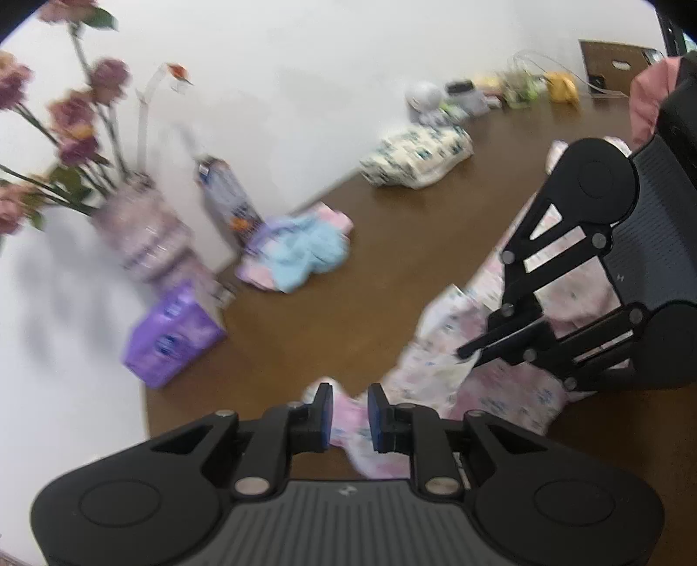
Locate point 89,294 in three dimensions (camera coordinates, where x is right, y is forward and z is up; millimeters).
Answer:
(-498, 475, 39)

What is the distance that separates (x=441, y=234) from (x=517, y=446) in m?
0.326

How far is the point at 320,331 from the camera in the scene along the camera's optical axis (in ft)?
1.096

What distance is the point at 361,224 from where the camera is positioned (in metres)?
0.468

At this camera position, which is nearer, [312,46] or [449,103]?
[312,46]

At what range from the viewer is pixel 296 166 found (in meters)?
0.614

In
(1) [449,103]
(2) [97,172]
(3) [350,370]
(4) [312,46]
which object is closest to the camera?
(3) [350,370]

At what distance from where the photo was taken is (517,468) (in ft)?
0.204

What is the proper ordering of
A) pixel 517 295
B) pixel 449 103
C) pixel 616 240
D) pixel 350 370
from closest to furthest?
pixel 616 240 → pixel 517 295 → pixel 350 370 → pixel 449 103

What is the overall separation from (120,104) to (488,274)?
2.105 feet

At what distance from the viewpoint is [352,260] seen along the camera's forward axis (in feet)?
1.331

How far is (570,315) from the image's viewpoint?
8.29 inches

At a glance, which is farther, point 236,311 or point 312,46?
point 312,46

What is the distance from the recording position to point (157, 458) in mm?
64

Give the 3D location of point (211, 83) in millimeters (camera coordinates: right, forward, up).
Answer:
(-256, 451, 434)

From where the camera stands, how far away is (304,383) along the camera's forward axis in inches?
11.52

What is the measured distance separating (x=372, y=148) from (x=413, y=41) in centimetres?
35.3

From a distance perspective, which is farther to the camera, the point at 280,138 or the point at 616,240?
the point at 280,138

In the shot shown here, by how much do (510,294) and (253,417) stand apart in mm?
244

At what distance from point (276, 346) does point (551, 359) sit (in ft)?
0.902

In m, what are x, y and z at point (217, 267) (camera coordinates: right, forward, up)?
(-0.263, 0.609, 0.095)

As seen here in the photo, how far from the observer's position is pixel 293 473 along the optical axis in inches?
9.01

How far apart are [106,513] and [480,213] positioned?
0.427 meters
